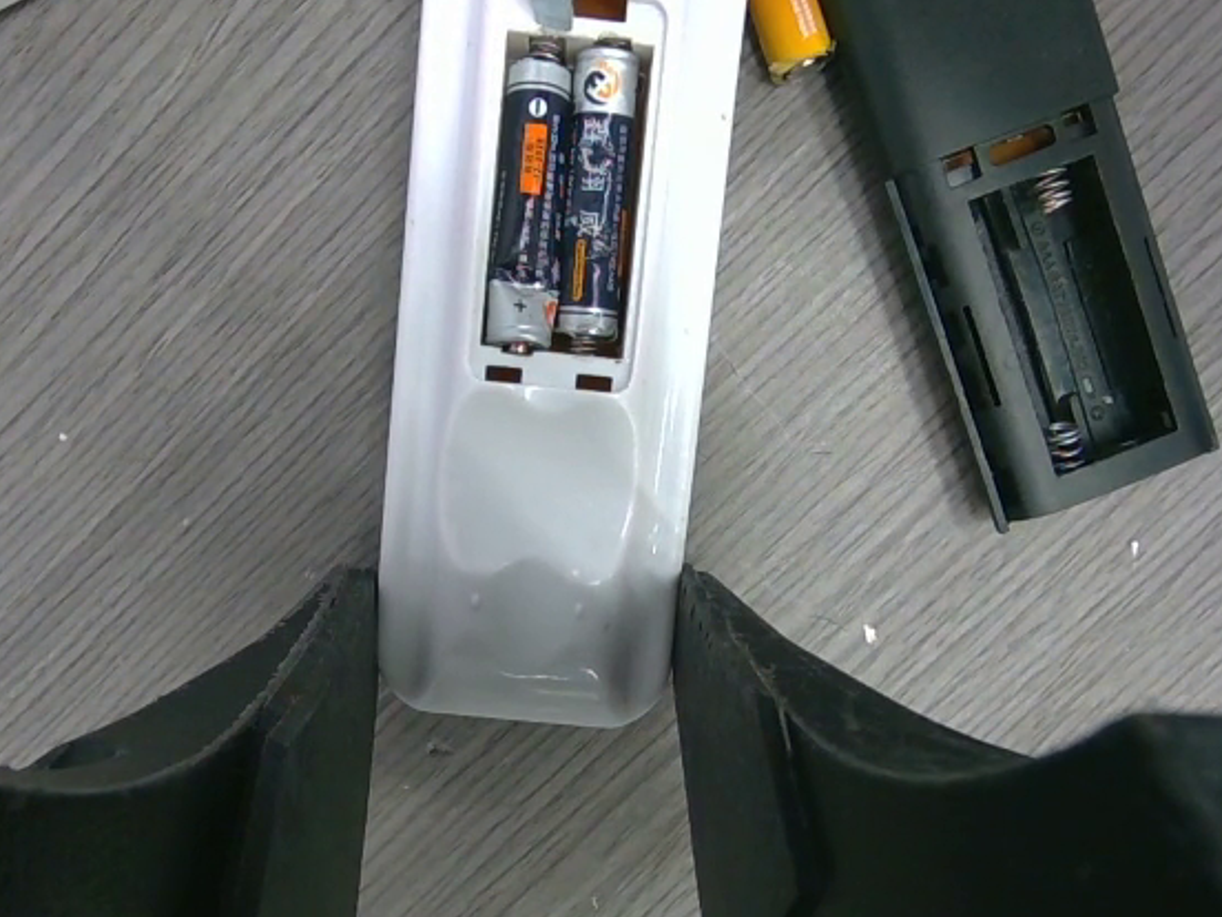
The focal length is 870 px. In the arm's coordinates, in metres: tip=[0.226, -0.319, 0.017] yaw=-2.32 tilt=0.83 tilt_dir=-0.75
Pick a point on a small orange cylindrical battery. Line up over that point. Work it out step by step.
Small orange cylindrical battery: pixel (784, 7)
Going straight down, the gripper lands at: (529, 594)
Gap right in the image: about 0.041 m
Gap up in the image: about 0.094 m
Image right, in the arm's axes = (cos(yaw), sin(yaw)) = (cos(-2.32), sin(-2.32)) = (-0.681, -0.732)
Image up, in the arm's axes = (-sin(yaw), cos(yaw)) = (0.732, -0.681)
Move = gap right * image right + gap up * image up = 0.041 * (-0.681, -0.732) + 0.094 * (0.732, -0.681) = (0.041, -0.094) m
Goal = tip + move = (0.226, -0.319) + (0.041, -0.094) = (0.267, -0.413) m
Distance to move = sqrt(0.041^2 + (-0.094)^2) = 0.103 m
Lined up before moving (within 0.02 m)? 0.103 >= 0.02, so no
